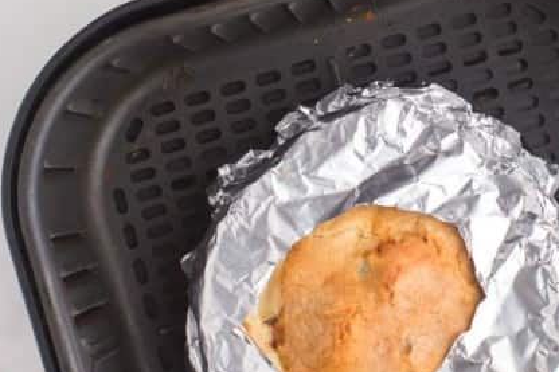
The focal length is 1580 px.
The aluminum foil at pixel (x=473, y=369) is how far from the camera?
[1] 55.8 cm
[2] 31.1 cm
[3] 17.3 cm
[4] 9.6 cm
1
